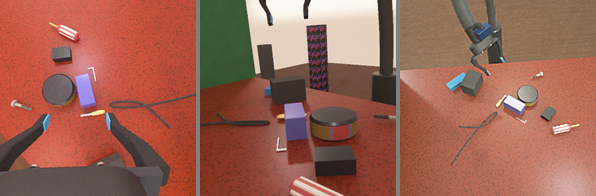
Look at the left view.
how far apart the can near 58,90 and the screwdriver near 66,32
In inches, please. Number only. 7.1
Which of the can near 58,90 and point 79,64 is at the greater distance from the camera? point 79,64
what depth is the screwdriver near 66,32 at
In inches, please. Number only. 14.6
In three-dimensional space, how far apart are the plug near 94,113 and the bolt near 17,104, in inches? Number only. 8.3
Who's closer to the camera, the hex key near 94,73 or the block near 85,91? block
